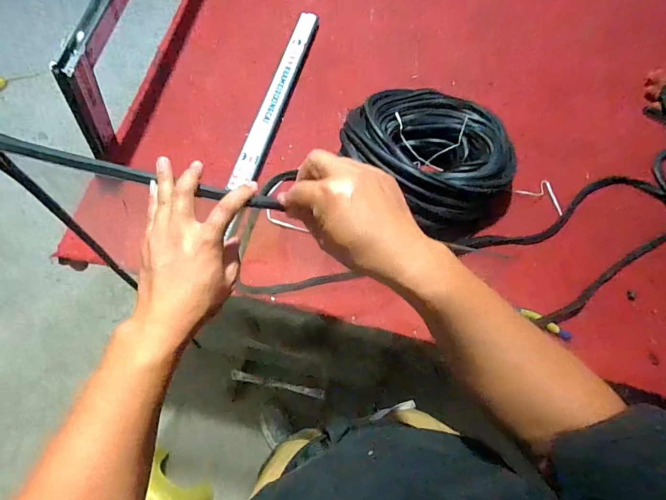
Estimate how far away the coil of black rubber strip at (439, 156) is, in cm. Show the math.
Opposite edges: (339, 154), (515, 154)
Real size ≈ 37.7 cm
Size in the image = 515 - 339 = 176 px
Focal length ≈ 370 px
Depth = focal length × real size / size in the image = 370 × 37.7 / 176 = 79.3 cm
